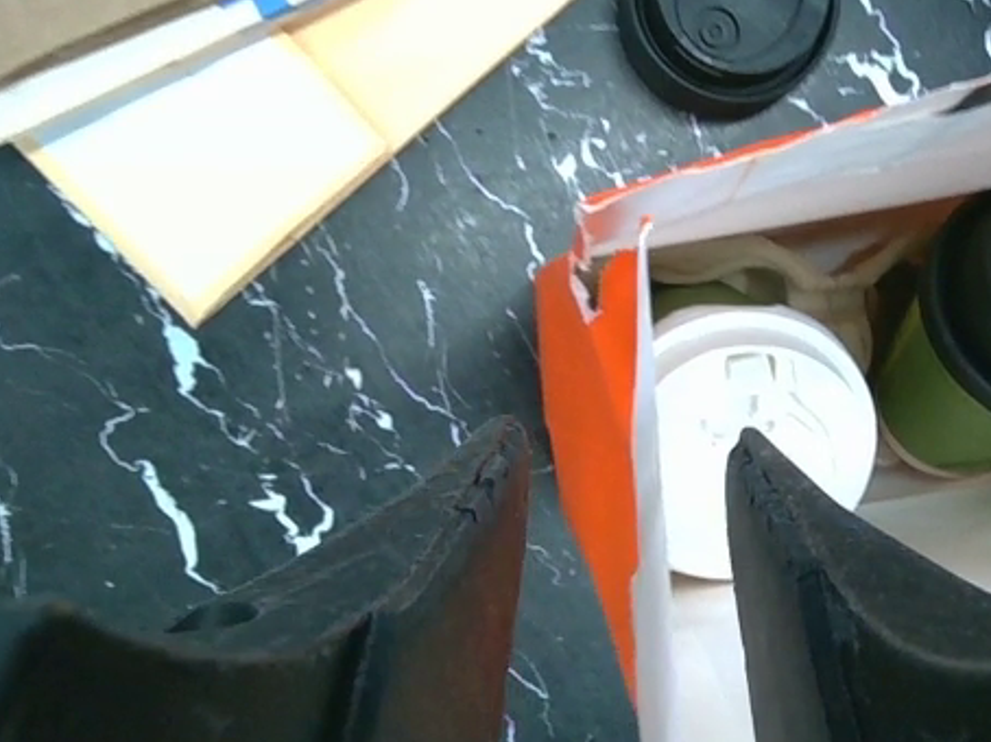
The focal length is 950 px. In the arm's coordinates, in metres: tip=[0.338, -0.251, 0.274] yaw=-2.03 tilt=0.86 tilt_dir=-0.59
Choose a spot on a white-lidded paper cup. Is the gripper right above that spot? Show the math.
White-lidded paper cup: at (754, 367)
Going straight down, the gripper lands at: (540, 355)
Gap right in the picture ≈ 0.055 m
Gap up in the picture ≈ 0.003 m
Picture right, in the arm's axes = (cos(yaw), sin(yaw)) = (cos(-2.03), sin(-2.03)) = (-0.443, -0.896)
Picture up, in the arm's axes = (-sin(yaw), cos(yaw)) = (0.896, -0.443)
Move = gap right × picture right + gap up × picture up = 0.055 × (-0.443, -0.896) + 0.003 × (0.896, -0.443) = (-0.022, -0.051) m
Goal = tip + move = (0.338, -0.251) + (-0.022, -0.051) = (0.316, -0.302) m
Distance to move = √((-0.022)² + (-0.051)²) = 0.056 m
Lined up (within 0.02 m)? 0.056 ≥ 0.02, so no
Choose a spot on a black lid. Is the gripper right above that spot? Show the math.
Black lid: at (727, 1)
Going straight down, the gripper lands at: (540, 355)
Gap right in the picture ≈ 0.070 m
Gap up in the picture ≈ 0.140 m
Picture right, in the arm's axes = (cos(yaw), sin(yaw)) = (cos(-2.03), sin(-2.03)) = (-0.443, -0.896)
Picture up, in the arm's axes = (-sin(yaw), cos(yaw)) = (0.896, -0.443)
Move = gap right × picture right + gap up × picture up = 0.070 × (-0.443, -0.896) + 0.140 × (0.896, -0.443) = (0.094, -0.125) m
Goal = tip + move = (0.338, -0.251) + (0.094, -0.125) = (0.432, -0.376) m
Distance to move = √(0.094² + (-0.125)²) = 0.156 m
Lined up (within 0.02 m)? 0.156 ≥ 0.02, so no
